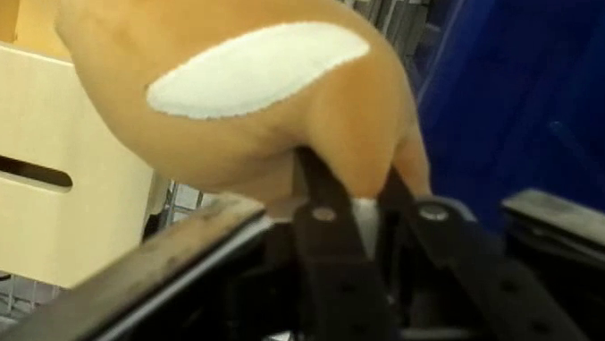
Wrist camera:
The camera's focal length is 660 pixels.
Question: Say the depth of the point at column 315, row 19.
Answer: 15.1 cm

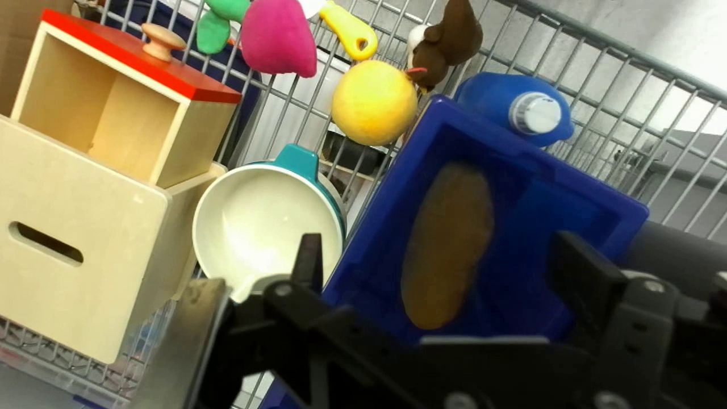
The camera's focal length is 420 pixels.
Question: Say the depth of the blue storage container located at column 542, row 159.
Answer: 22.9 cm

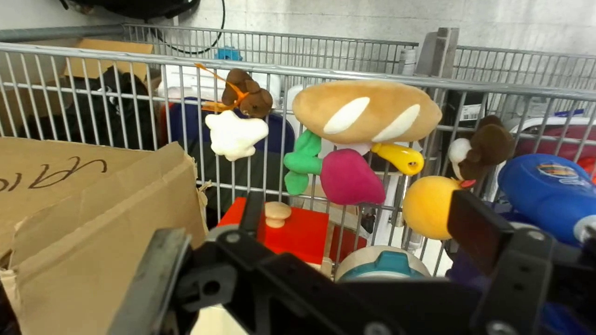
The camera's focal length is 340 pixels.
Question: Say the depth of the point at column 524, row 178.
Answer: 31.3 cm

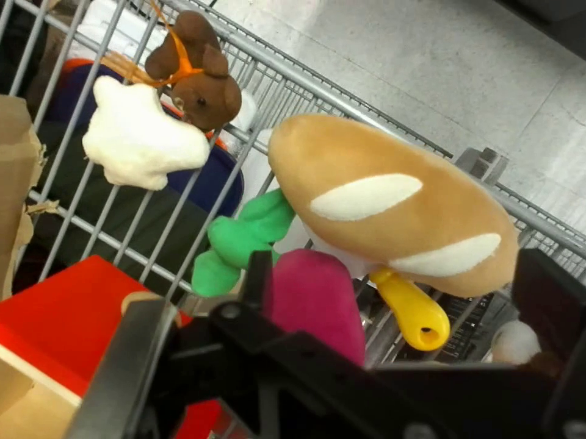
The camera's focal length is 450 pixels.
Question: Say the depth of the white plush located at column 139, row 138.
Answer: 24.2 cm

